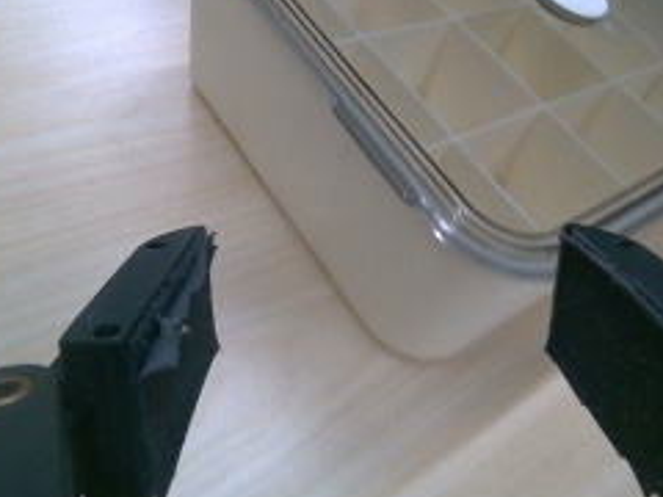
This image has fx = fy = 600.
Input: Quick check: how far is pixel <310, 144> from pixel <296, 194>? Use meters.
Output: 0.028 m.
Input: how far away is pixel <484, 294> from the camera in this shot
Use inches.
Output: 7.2 in.
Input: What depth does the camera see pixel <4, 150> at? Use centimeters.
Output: 23.4 cm.
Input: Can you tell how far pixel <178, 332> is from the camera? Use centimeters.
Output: 8.2 cm.
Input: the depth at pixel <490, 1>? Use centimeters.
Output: 32.5 cm.
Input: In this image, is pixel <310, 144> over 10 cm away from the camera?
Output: Yep.
